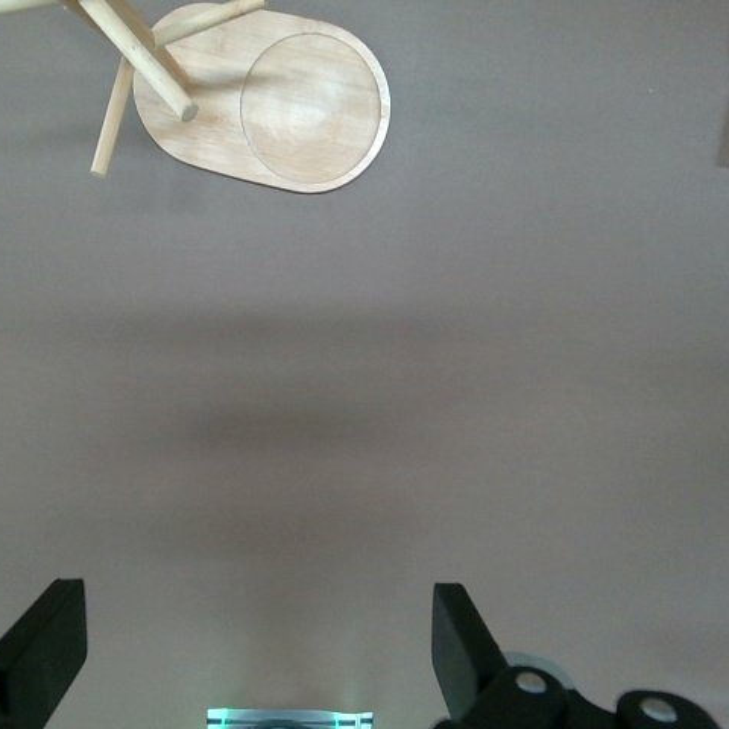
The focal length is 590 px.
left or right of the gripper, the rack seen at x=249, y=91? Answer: left
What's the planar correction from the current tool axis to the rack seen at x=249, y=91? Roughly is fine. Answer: 1 in to the left, then 10 in up
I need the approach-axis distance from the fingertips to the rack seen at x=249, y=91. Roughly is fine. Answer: approximately 14 in
